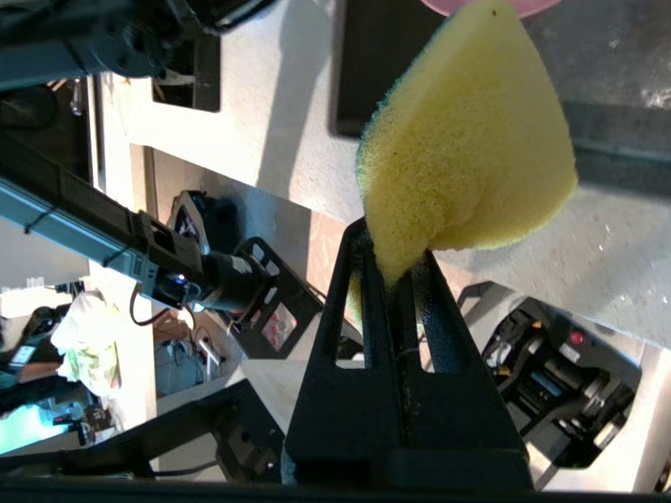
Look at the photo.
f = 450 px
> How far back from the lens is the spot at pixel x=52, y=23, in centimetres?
36.1 centimetres or so.
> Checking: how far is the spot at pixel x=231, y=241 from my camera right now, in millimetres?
2458 millimetres from the camera.
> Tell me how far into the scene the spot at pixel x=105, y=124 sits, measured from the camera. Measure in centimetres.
Maybe 127.8 centimetres.
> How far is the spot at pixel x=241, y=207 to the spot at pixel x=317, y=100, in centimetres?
Roughly 202.8 centimetres.
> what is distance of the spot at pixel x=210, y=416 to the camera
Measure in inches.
About 14.4 inches.
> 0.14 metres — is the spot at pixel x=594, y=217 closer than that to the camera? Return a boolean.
false
